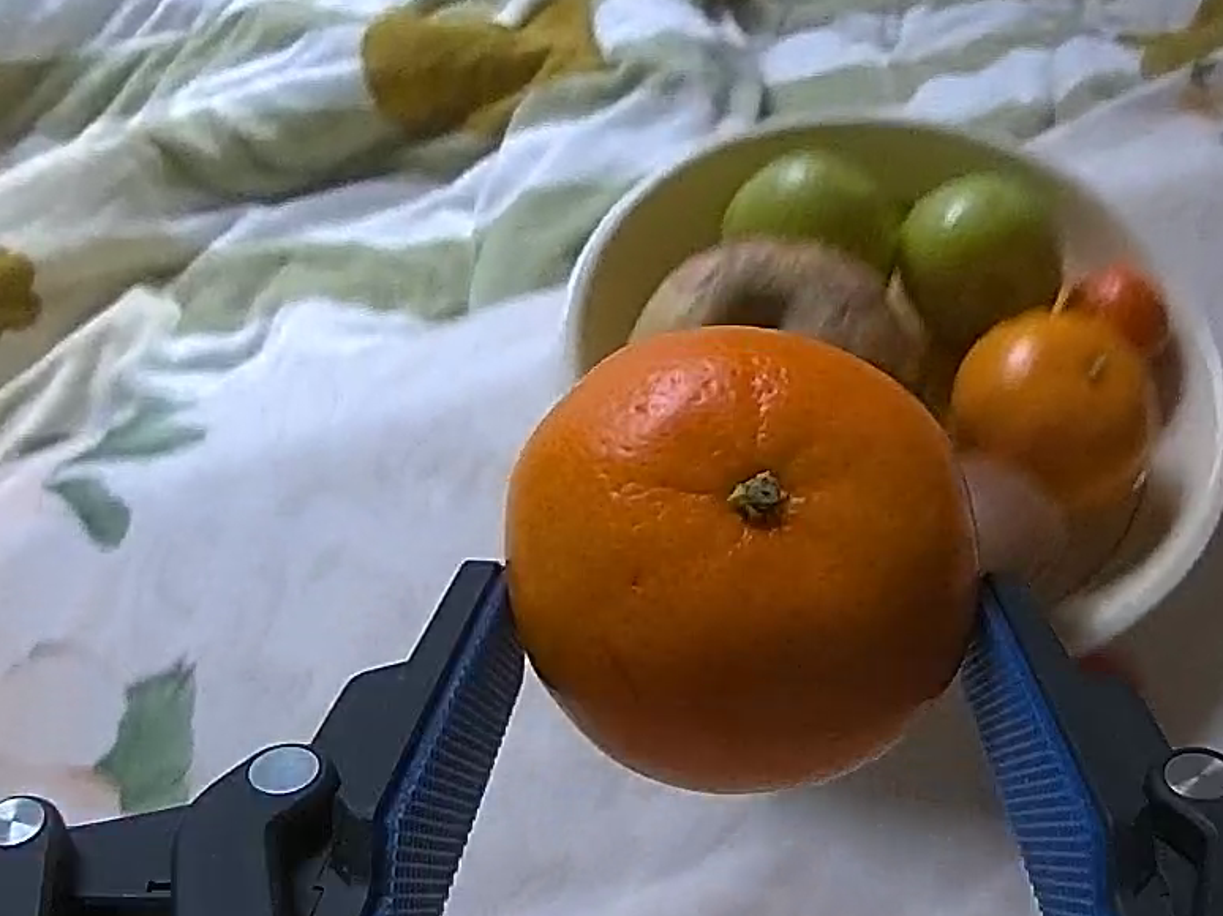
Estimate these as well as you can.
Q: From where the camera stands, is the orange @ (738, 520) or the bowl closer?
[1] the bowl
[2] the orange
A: 2
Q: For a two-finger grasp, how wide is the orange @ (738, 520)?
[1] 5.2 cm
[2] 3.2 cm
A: 1
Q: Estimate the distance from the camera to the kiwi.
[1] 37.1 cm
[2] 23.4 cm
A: 2
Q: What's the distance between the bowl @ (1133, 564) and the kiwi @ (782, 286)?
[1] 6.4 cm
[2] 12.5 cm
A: 2
